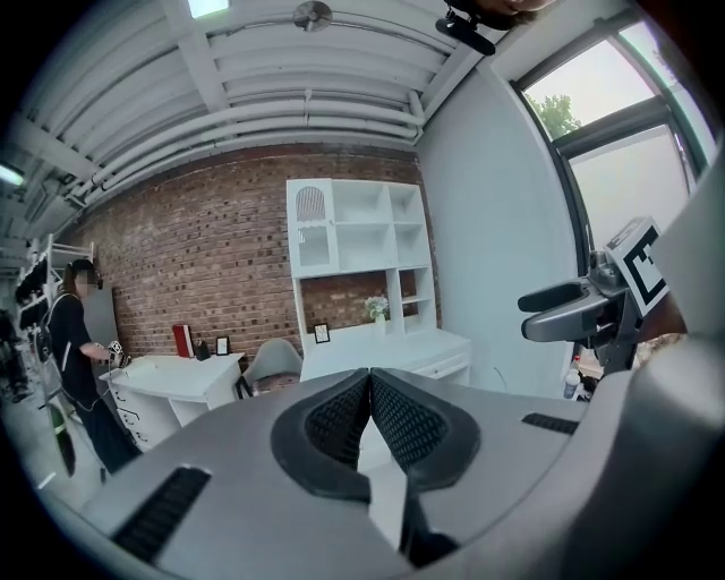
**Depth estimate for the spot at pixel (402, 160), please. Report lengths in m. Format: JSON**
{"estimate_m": 1.54}

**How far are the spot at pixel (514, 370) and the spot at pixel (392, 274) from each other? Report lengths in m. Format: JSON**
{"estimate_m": 1.20}

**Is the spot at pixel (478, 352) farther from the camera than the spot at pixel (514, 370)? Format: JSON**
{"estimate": true}

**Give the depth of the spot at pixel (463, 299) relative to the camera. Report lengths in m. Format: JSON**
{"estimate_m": 1.40}

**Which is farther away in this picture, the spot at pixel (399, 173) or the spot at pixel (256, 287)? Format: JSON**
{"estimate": "spot at pixel (399, 173)"}

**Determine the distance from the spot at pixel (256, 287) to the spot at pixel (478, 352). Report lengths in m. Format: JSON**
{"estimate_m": 1.91}

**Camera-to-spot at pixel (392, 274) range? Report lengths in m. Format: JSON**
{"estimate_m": 1.28}

